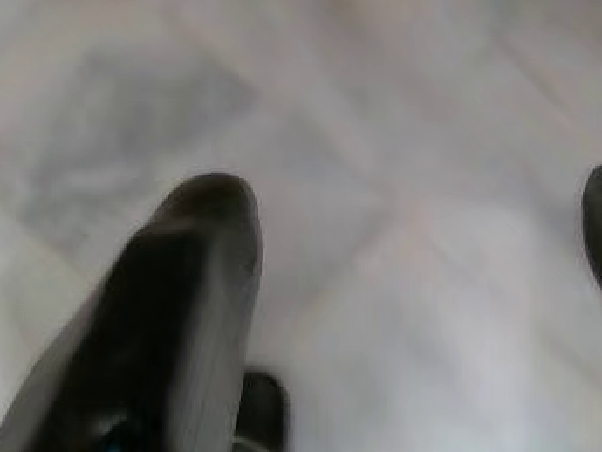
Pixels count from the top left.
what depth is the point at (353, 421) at Somewhere near 0.613 meters.
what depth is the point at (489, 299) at Somewhere near 0.616 meters.
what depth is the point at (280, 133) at Somewhere near 0.665 meters.
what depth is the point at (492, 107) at Somewhere near 0.646 meters.
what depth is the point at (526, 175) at Somewhere near 0.632 meters.
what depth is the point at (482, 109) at Somewhere near 0.647 meters.
